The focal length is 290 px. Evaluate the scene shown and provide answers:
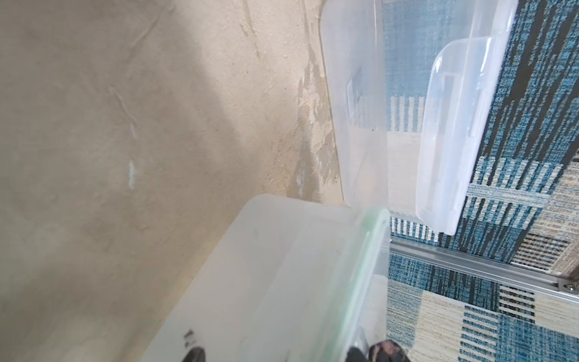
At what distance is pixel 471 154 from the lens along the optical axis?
20.7 centimetres

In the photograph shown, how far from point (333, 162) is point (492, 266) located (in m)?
0.61

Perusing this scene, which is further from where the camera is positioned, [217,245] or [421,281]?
[421,281]

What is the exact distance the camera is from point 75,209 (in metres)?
0.08

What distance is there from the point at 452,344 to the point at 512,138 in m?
0.41

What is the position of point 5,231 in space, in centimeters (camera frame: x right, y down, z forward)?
(-7.1, 1.2, 7.0)

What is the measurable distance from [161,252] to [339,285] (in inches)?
2.72

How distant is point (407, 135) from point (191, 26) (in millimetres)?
164

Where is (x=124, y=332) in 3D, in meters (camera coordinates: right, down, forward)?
(-0.060, 0.052, 0.103)

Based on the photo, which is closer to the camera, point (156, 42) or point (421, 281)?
point (156, 42)

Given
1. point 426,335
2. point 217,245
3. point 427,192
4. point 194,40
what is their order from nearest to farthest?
1. point 194,40
2. point 217,245
3. point 427,192
4. point 426,335

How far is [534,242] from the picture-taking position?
58.7cm

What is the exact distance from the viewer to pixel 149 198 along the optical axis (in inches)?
4.14

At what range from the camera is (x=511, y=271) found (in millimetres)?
656

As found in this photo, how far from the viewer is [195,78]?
0.385 feet

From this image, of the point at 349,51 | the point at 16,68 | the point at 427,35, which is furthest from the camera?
the point at 349,51

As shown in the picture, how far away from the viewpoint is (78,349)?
0.09m

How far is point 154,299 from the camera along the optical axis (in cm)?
11.3

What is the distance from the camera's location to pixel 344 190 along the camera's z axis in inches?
11.91

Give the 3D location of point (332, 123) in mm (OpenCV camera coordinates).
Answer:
(35, -46, 256)

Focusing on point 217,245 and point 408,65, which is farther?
point 408,65

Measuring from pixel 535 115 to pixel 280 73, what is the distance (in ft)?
1.36

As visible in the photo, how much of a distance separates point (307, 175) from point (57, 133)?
165 mm
